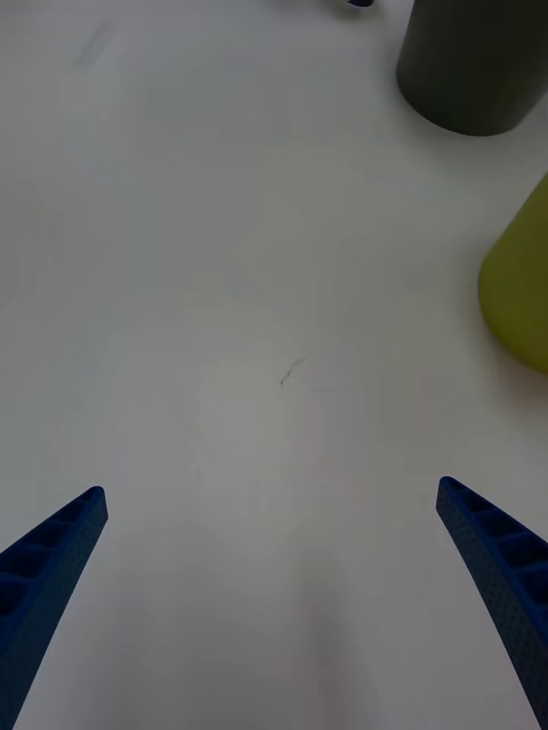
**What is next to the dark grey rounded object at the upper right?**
A yellow-green rounded object is next to it.

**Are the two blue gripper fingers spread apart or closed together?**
Spread apart

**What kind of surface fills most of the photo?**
A plain, pale tabletop

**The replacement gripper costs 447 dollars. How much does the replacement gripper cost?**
The replacement gripper costs 447 dollars.

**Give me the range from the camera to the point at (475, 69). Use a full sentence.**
Seen from the camera, the point at (475, 69) lies at a depth of 0.429m.

